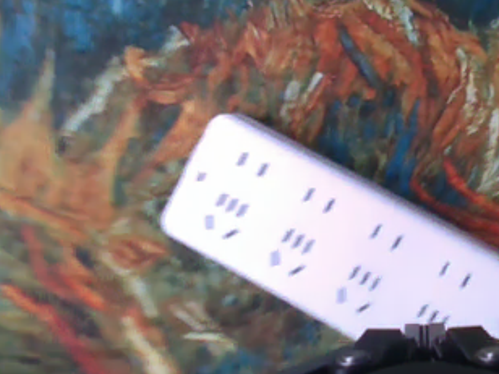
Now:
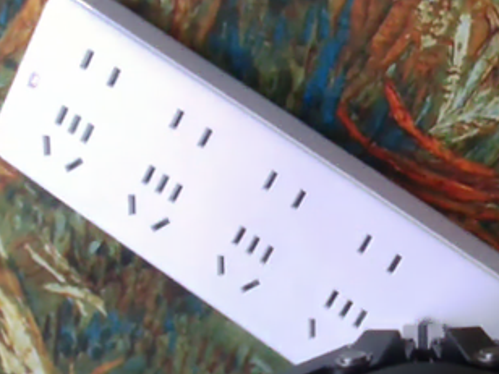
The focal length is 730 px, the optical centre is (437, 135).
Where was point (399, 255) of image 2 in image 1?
[469, 274]
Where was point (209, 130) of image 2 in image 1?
[333, 200]
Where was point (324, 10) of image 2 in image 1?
[399, 113]
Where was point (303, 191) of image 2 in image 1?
[400, 236]
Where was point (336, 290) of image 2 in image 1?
[426, 304]
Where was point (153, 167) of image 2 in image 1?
[292, 229]
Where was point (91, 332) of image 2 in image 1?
[223, 368]
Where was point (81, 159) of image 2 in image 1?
[237, 229]
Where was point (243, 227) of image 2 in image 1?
[358, 266]
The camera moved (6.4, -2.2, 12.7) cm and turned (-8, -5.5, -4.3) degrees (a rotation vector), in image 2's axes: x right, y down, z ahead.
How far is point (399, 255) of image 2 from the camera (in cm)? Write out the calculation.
Match in image 1: (469, 274)
Lens distortion: small
Corrected for the turn = (469, 274) rotated by (8, 5.5, 4.3) degrees = (532, 176)
Disparity in x = 532 − 399 = 133 px
Pixels from centre = 532 − 437 = 95 px
Depth = (focal length × move right − pixels from centre × move ahead) / disparity = (730 × 6.4 − 95 × 12.7) / 133 = (4672 − 1206.5) / 133 = 3465.5 / 133 = 26.1 cm
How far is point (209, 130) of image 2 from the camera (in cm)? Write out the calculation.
Match in image 1: (333, 200)
Lens distortion: small
Corrected for the turn = (333, 200) rotated by (8, 5.5, 4.3) degrees = (403, 92)
Disparity in x = 403 − 209 = 194 px
Pixels from centre = 403 − 437 = -34 px
Depth = (focal length × move right − pixels from centre × move ahead) / disparity = (730 × 6.4 − (-34) × 12.7) / 194 = (4672 − (-431.8)) / 194 = 5103.8 / 194 = 26.3 cm
